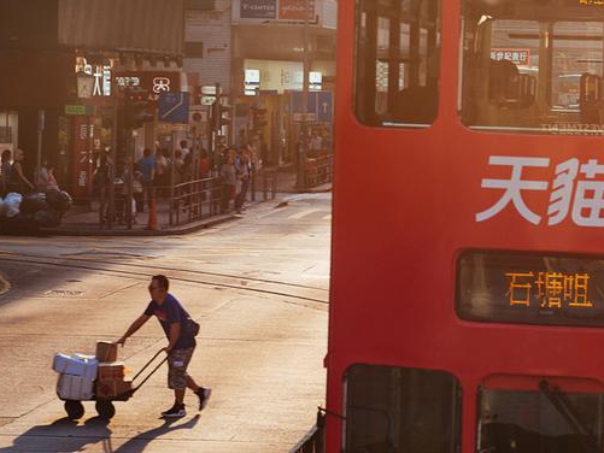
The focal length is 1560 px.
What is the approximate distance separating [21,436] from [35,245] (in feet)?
74.2

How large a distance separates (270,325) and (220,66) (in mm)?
44410

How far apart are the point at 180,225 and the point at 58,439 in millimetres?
28288

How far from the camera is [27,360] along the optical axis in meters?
22.7

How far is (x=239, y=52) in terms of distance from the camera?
235ft

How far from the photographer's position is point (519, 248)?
853cm

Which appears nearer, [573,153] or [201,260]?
[573,153]

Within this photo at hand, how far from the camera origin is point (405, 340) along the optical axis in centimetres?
875

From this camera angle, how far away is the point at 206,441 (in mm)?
17369

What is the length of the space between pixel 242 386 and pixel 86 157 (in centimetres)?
3193

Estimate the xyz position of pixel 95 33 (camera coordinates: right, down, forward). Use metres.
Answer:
(-6.77, -6.35, 50.82)

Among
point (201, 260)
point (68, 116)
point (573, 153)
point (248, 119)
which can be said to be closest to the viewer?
point (573, 153)

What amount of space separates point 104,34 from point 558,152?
4401 centimetres

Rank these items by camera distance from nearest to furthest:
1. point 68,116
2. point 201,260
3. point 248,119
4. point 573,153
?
point 573,153 < point 201,260 < point 68,116 < point 248,119

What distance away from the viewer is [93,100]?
2006 inches

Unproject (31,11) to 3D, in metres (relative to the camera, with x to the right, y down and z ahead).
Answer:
(-8.57, -6.82, 49.08)

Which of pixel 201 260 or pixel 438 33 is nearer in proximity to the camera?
pixel 438 33

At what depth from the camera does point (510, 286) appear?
343 inches

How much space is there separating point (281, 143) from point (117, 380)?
58.1 metres

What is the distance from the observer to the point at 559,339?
8663 millimetres

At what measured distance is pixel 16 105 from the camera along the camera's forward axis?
1933 inches

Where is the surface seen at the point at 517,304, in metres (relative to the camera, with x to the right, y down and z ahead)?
(1.20, 0.43, 8.72)

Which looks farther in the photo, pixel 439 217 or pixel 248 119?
pixel 248 119
